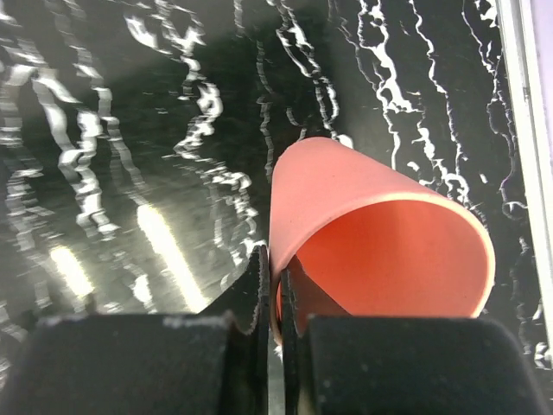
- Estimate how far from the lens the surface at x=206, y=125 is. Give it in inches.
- The camera is 11.5 inches from the surface at x=206, y=125.
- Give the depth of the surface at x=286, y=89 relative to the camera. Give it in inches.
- Its depth is about 11.3 inches.
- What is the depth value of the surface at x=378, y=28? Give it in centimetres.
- 27.6 centimetres or so.
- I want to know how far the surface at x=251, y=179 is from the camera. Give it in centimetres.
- Roughly 30.8 centimetres.
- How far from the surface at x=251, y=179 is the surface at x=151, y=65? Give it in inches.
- About 5.0 inches.
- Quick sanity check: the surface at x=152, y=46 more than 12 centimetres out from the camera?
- yes
